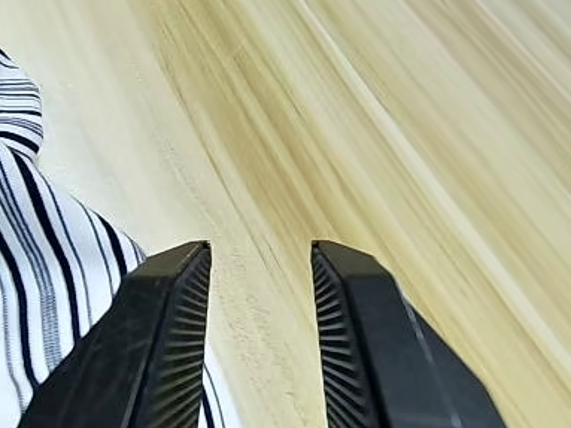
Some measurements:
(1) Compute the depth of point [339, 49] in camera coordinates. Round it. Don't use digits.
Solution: Fourteen inches
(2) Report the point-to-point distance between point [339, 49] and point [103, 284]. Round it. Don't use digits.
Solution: Ten inches
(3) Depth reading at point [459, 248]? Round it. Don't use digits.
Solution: Eleven inches
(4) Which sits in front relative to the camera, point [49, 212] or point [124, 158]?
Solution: Point [49, 212]
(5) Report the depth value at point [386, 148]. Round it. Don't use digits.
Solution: Twelve inches
